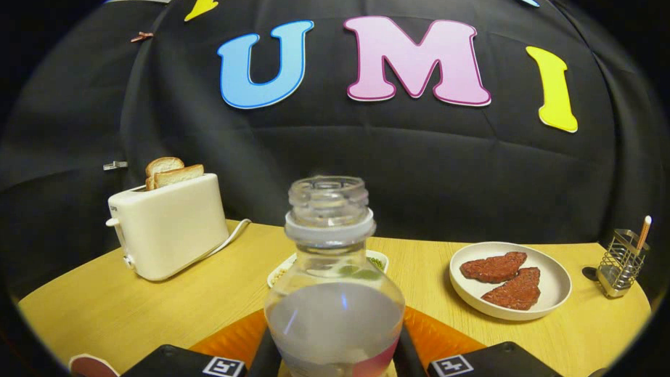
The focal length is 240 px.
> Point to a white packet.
not visible
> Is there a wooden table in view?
yep
